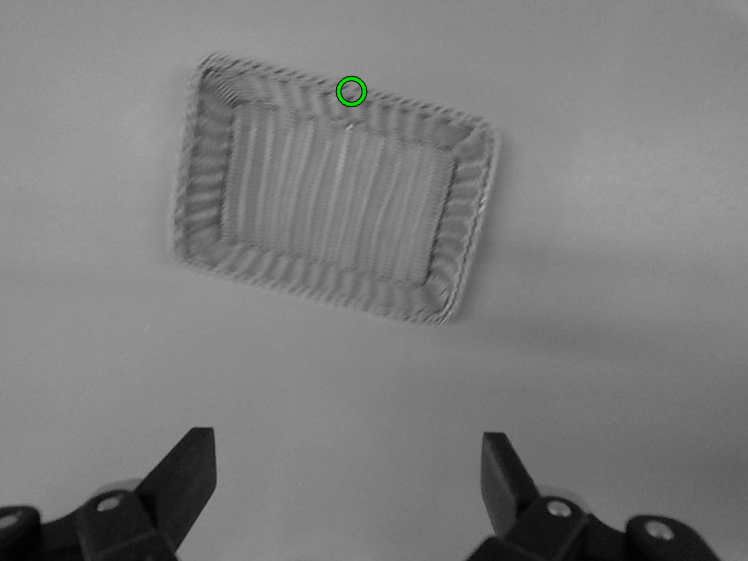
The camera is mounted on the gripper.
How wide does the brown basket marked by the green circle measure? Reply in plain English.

Roughly 24.4 centimeters.

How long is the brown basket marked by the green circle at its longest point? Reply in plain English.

About 34.5 centimeters, I think.

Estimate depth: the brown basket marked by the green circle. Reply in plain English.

48.4 centimeters or so.

